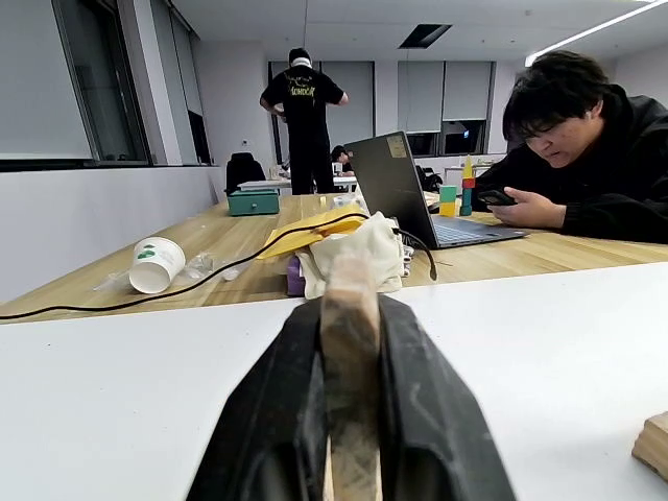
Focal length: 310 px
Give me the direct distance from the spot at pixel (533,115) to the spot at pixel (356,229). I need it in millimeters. 523 mm.
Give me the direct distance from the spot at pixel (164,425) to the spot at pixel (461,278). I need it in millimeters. 349 mm.
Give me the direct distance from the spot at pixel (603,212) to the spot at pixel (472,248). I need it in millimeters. 283 mm.
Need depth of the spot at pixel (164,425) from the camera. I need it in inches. 7.3 in.
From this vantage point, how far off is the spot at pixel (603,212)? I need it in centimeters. 59.3 cm.
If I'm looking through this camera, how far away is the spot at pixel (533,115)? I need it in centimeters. 65.1 cm.
